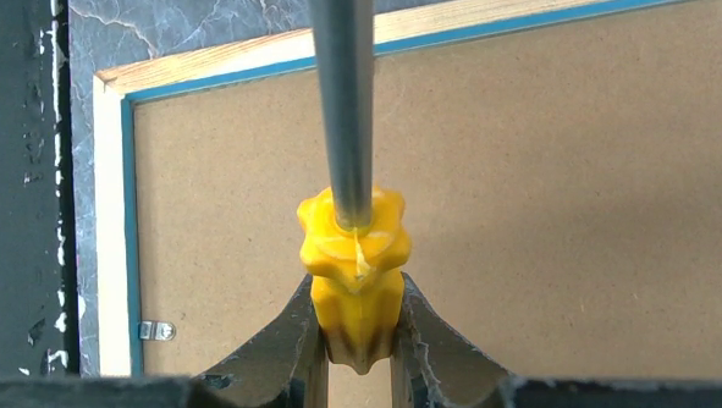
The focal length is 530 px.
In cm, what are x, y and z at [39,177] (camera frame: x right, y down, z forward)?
(-16.7, -1.3, 27.5)

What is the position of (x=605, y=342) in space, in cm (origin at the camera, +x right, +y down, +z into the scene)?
(9.8, 5.6, 20.8)

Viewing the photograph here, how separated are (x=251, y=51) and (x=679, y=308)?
21.5 centimetres

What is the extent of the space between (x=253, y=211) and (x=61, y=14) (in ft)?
0.55

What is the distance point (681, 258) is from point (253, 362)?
194 millimetres

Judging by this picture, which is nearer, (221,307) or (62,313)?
(221,307)

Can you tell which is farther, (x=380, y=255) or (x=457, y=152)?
(x=457, y=152)

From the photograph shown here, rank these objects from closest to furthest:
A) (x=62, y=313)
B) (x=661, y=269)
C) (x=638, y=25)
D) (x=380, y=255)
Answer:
1. (x=380, y=255)
2. (x=661, y=269)
3. (x=638, y=25)
4. (x=62, y=313)

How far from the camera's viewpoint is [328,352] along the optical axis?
3.76 inches

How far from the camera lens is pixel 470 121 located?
0.23 metres

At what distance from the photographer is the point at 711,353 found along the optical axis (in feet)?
0.66

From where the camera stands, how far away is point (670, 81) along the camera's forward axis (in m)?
0.23

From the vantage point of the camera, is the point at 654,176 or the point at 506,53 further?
the point at 506,53

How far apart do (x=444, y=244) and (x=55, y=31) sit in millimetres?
241

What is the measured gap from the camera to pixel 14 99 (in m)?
0.29

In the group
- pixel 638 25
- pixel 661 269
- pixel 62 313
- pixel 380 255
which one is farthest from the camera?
pixel 62 313

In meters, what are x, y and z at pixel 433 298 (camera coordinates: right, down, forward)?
(0.031, 0.040, 0.222)

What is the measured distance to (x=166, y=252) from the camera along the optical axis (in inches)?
9.64

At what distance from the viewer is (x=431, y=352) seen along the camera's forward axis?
0.09 meters

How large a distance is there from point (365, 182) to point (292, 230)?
17.2cm

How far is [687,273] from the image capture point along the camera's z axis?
0.21 meters

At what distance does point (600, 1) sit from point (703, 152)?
0.08m

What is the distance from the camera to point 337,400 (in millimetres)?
219
